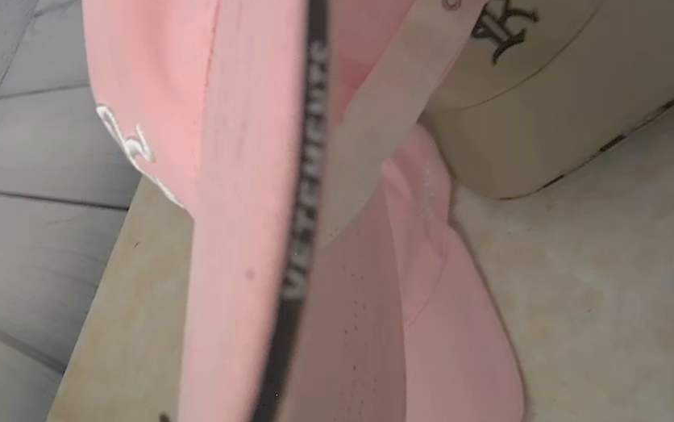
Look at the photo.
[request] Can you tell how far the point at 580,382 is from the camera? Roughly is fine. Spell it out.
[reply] three hundred fifty-eight millimetres
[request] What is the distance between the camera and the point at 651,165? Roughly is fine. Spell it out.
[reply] three hundred seventy-six millimetres
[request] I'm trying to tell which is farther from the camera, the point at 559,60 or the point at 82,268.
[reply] the point at 82,268
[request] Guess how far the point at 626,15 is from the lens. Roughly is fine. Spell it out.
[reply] three hundred eighty-two millimetres
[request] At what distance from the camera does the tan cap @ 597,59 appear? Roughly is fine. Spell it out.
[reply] three hundred eighty-three millimetres
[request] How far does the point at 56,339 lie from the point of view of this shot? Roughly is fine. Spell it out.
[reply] seven hundred five millimetres
